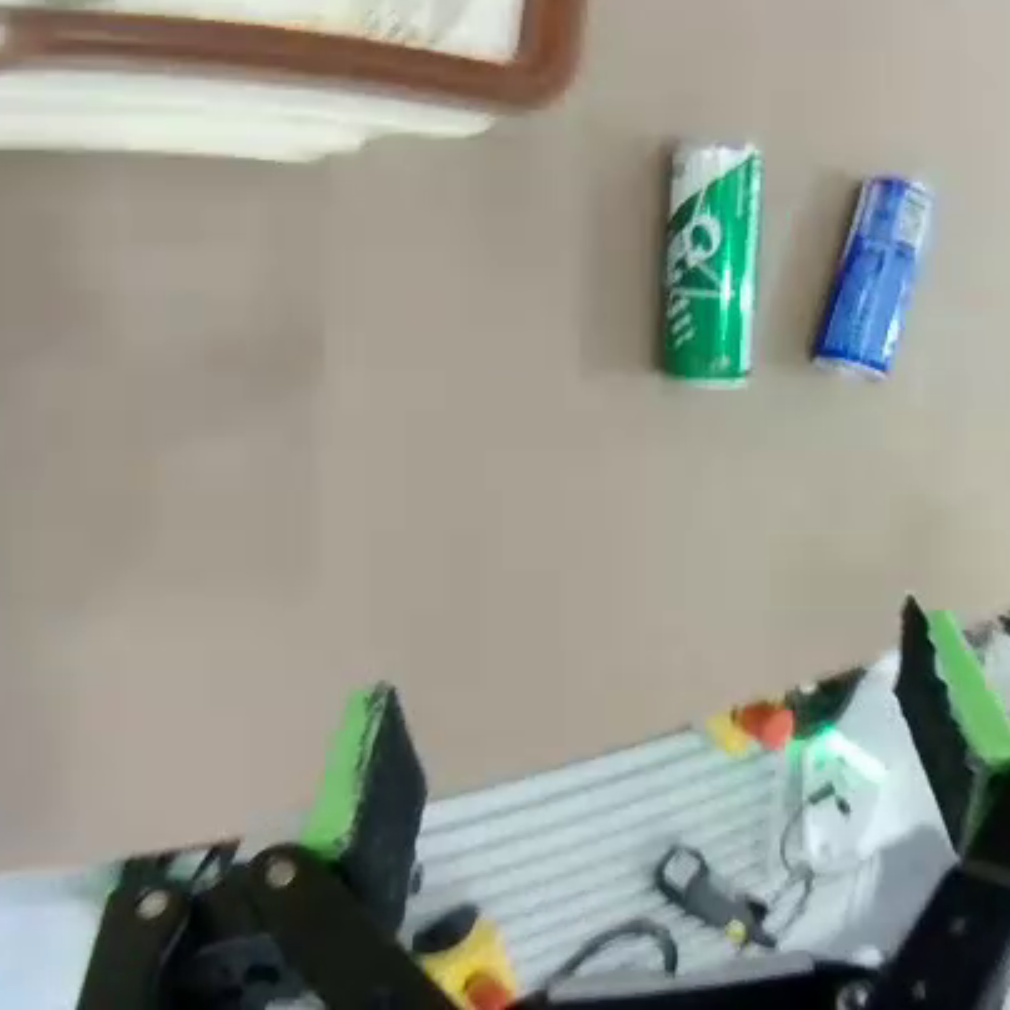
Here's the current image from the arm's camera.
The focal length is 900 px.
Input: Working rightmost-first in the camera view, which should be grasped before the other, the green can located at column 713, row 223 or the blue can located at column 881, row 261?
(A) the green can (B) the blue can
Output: B
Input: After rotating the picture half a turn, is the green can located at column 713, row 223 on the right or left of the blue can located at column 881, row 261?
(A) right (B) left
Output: A
